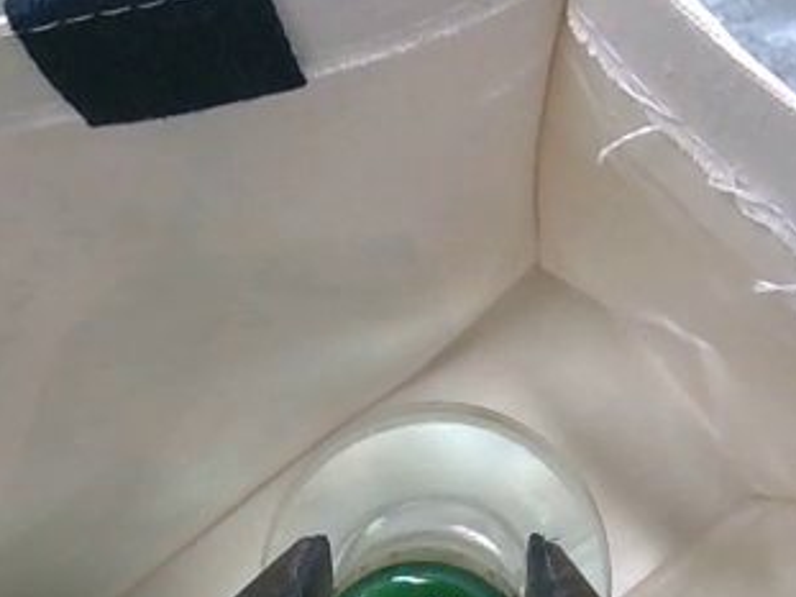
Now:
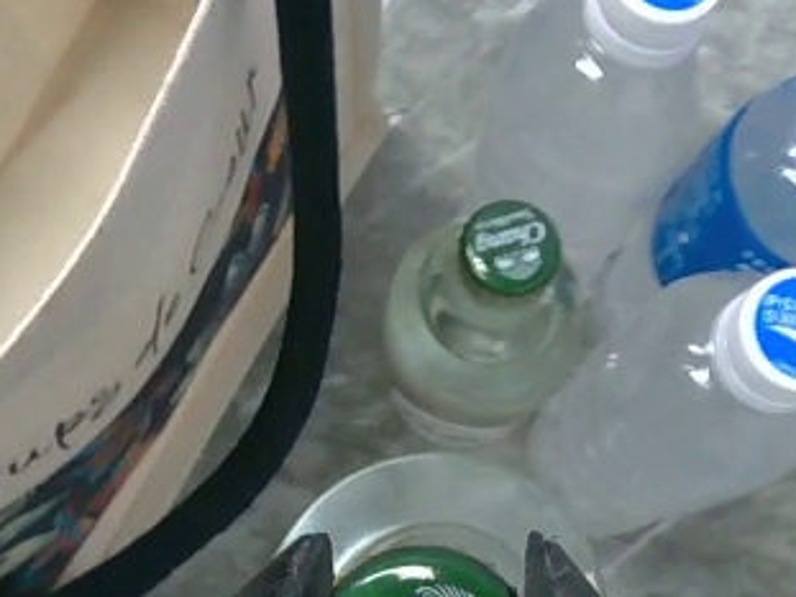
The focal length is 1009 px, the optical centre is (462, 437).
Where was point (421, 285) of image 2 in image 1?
out of view
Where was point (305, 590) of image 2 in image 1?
on the gripper
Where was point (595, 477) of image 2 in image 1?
out of view
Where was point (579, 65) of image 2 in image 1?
out of view
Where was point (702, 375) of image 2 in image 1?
out of view
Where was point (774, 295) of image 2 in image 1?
out of view
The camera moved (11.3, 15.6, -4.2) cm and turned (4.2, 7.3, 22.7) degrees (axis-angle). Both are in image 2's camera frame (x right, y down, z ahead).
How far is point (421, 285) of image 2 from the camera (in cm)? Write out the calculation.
In image 1: out of view, so can't triangulate
Depth ≈ 30.3 cm
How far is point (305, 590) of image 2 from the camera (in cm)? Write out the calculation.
In image 1: it moves with the camera, so can't triangulate
Depth ≈ 12.5 cm
